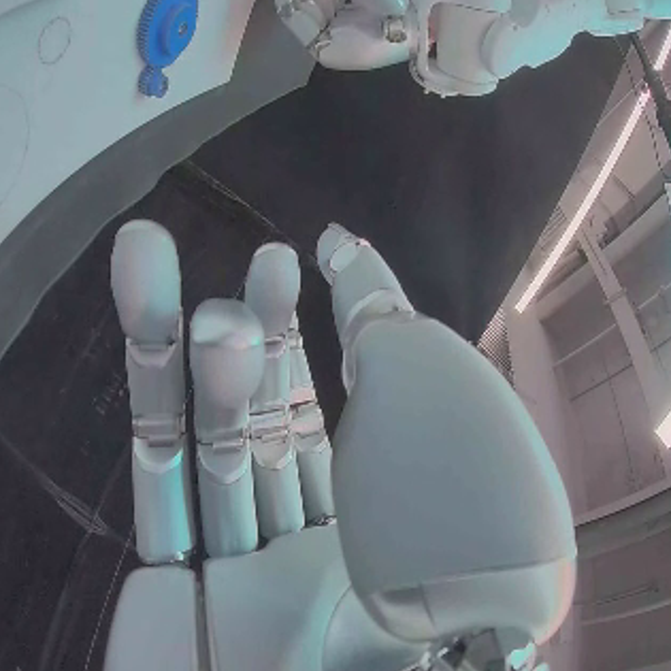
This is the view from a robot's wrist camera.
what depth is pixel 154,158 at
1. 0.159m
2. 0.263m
2.

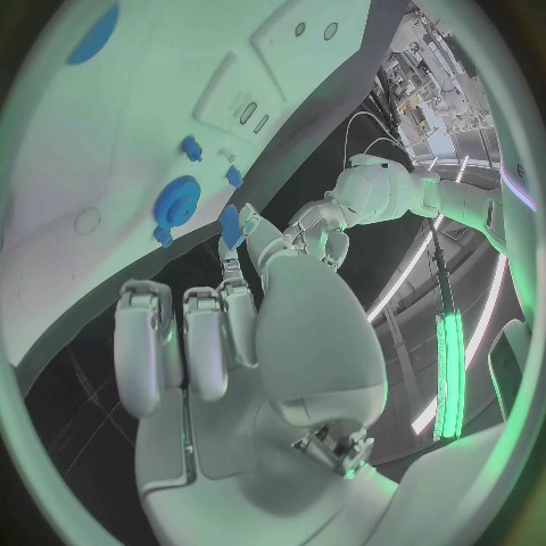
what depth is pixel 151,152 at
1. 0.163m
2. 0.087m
2.

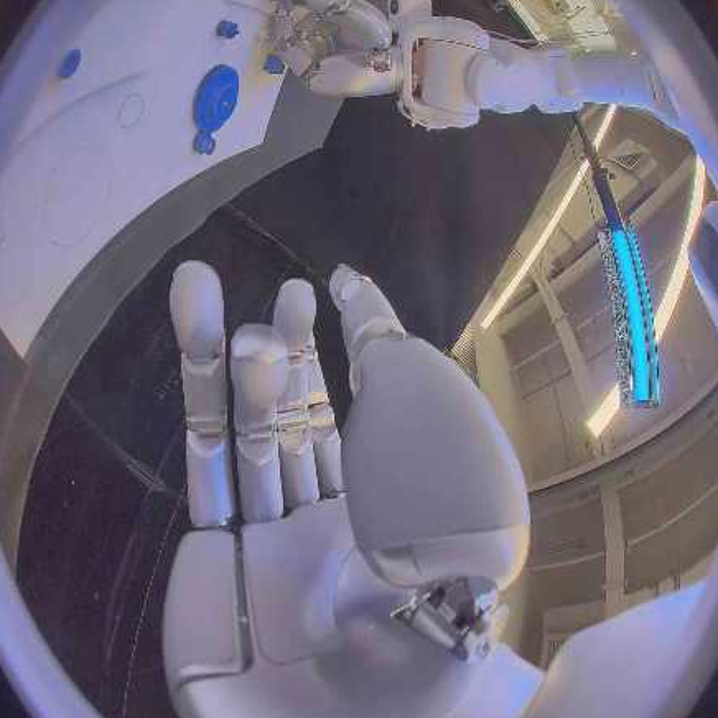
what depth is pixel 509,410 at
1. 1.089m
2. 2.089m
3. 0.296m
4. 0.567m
2.

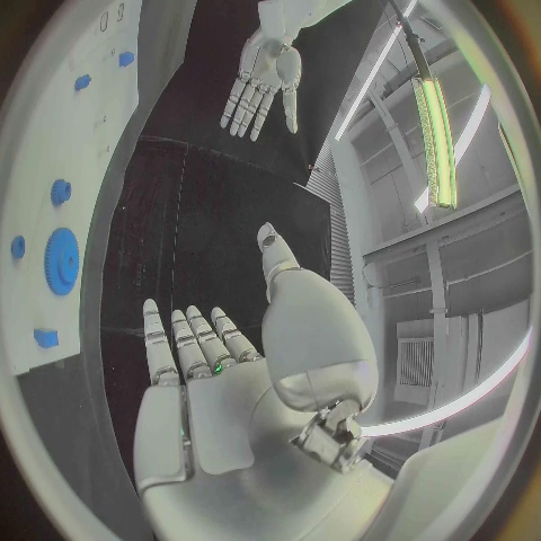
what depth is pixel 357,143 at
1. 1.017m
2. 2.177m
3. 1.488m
2.

